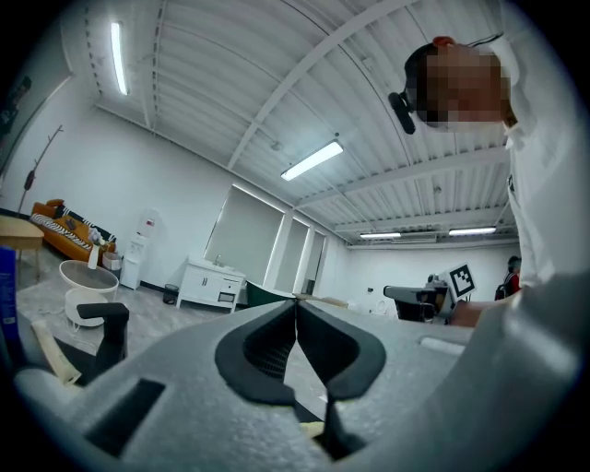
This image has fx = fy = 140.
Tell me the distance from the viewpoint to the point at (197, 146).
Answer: 218.8 cm.
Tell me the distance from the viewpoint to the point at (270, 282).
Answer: 336.9 cm.
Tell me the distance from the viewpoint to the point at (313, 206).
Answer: 383.5 cm.
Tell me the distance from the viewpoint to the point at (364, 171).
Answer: 215.9 cm.
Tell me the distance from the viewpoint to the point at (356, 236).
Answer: 479.2 cm.
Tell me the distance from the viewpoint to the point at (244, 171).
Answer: 285.2 cm.
